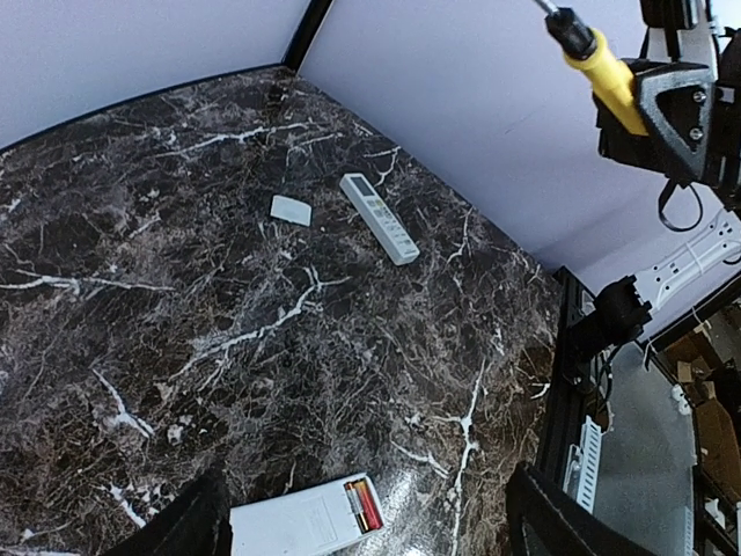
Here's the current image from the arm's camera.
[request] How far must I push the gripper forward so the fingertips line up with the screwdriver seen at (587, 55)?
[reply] 7.6 centimetres
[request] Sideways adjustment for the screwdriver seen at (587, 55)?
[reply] 8.1 centimetres to the right
